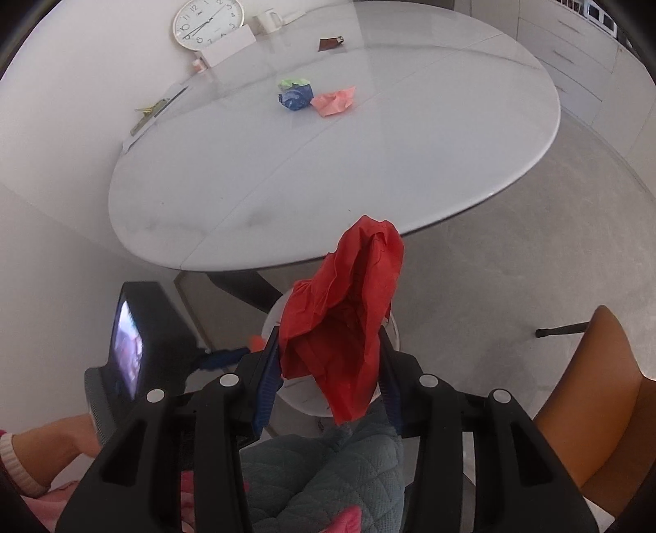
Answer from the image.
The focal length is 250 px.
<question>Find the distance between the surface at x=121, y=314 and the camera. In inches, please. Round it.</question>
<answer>5 inches</answer>
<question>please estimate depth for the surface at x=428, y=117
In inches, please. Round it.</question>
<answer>10 inches</answer>
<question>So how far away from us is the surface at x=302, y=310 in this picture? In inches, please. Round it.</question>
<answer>4 inches</answer>
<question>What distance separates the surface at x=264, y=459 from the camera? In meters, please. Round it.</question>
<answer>0.36 meters</answer>
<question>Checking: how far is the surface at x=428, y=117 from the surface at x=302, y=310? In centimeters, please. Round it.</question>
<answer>30 centimeters</answer>
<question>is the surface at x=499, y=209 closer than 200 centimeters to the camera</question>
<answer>yep</answer>
